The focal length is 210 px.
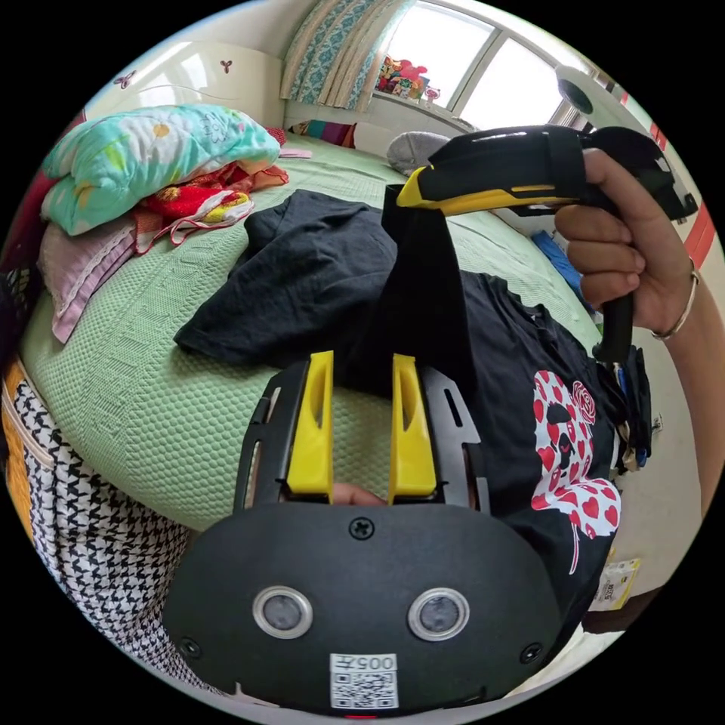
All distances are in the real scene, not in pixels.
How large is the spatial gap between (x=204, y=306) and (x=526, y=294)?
65.5 centimetres

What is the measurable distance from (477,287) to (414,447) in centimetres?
37.3

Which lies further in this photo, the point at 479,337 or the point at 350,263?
the point at 479,337

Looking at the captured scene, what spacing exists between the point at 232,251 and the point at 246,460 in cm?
26.5

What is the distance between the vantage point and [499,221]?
1011 millimetres

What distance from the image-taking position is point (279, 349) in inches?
7.05

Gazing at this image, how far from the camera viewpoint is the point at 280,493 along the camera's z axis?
59 mm

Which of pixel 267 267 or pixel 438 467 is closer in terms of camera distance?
pixel 438 467

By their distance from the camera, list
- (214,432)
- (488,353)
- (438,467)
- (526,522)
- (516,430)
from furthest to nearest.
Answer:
1. (488,353)
2. (516,430)
3. (526,522)
4. (214,432)
5. (438,467)

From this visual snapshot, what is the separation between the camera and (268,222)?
0.21 meters

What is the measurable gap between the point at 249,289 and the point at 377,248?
0.18 metres

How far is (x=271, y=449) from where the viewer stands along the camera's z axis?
2.79 inches

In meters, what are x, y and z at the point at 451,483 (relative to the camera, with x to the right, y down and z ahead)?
(0.029, 0.040, 0.063)

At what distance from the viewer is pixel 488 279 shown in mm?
363

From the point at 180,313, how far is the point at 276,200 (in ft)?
0.99

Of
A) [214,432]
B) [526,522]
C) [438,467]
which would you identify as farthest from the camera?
[526,522]

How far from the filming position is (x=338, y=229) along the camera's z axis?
0.872 ft

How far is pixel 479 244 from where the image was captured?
50.3 cm

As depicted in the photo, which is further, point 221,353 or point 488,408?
point 488,408

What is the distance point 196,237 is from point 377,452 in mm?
363

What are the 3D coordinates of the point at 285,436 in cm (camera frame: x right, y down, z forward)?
(-3.1, 2.6, 7.5)

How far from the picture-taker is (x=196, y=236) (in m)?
0.21

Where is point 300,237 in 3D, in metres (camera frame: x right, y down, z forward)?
(-0.073, -0.146, 0.206)
